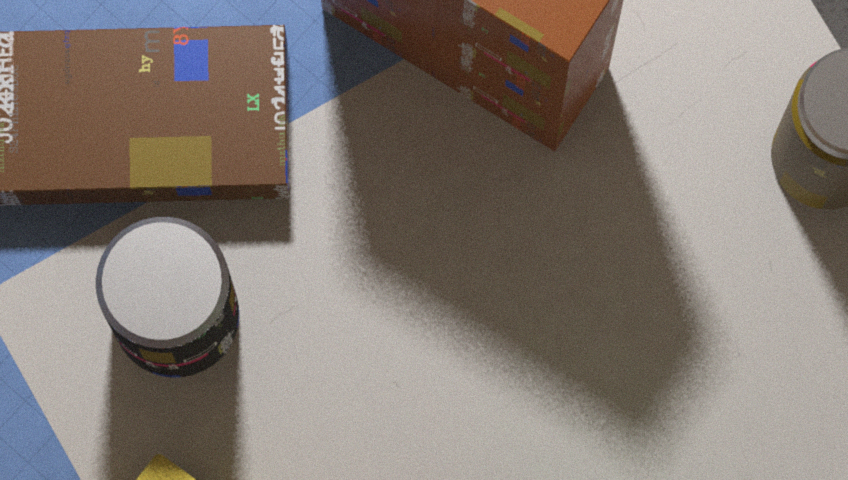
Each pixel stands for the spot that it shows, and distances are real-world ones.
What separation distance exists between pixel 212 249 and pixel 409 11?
17.3 centimetres

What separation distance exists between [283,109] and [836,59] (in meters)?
0.325

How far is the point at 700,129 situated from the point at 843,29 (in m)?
1.010

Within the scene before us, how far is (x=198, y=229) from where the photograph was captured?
1.833 meters

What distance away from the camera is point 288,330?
1.930 m

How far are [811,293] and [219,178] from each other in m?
0.352

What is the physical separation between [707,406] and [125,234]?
14.04 inches

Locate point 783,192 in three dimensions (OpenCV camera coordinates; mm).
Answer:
(212, -28, 1947)

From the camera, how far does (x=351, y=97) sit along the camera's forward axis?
1958 millimetres

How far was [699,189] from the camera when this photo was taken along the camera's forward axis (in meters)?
1.947

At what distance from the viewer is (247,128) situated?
1.916 metres

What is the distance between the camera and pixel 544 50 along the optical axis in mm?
1754

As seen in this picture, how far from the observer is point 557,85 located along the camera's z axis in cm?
180.5

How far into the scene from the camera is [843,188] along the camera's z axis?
1.882m

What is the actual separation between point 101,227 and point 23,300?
0.063m

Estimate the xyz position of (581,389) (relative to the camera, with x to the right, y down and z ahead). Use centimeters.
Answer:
(9.2, 8.7, 192.3)

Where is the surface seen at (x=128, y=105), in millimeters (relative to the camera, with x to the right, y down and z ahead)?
(-172, -78, 1919)

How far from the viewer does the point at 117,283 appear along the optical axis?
182.4cm
